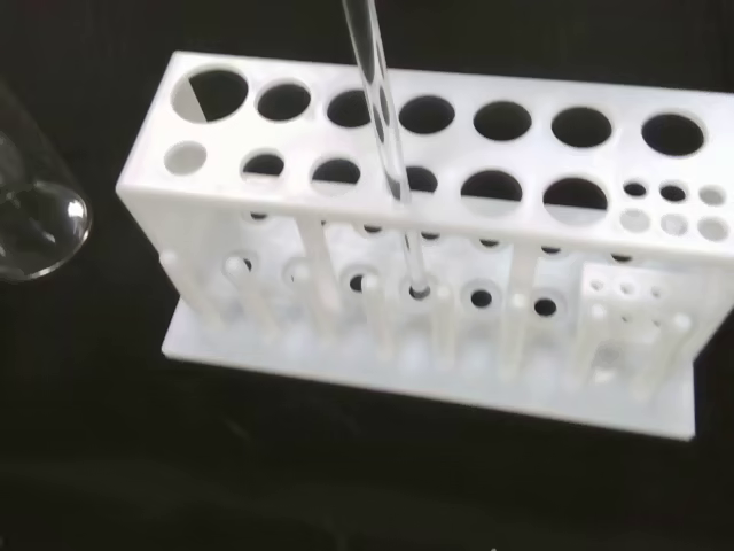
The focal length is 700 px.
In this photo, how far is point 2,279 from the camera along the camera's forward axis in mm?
350

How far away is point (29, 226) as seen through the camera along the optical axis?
0.33 m

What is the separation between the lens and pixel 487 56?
397 millimetres

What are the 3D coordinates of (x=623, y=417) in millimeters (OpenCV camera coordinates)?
(102, 57, 286)

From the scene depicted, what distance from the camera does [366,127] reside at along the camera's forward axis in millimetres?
263

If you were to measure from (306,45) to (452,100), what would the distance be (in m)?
0.18

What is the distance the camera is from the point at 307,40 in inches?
16.35

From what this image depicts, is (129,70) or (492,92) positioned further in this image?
(129,70)

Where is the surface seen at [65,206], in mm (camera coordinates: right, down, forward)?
(-149, -34, 345)

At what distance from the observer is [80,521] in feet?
0.95

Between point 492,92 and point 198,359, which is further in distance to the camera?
point 198,359

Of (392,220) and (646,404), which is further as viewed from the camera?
(646,404)

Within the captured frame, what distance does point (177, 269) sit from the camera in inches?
10.75

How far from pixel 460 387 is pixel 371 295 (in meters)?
0.07

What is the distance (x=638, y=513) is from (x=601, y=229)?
0.12 meters

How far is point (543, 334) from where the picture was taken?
305 mm

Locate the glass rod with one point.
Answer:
[389,161]

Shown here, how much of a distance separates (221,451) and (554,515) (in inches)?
5.43
